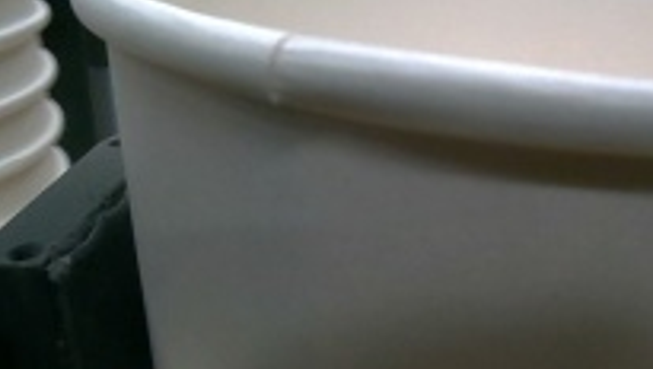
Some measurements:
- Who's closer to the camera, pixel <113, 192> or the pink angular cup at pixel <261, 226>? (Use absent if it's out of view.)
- absent
- What's the distance to the cup at pixel <523, 262> from the camera position? (Use absent if it's out of view.)
- Looks like 0.048m.
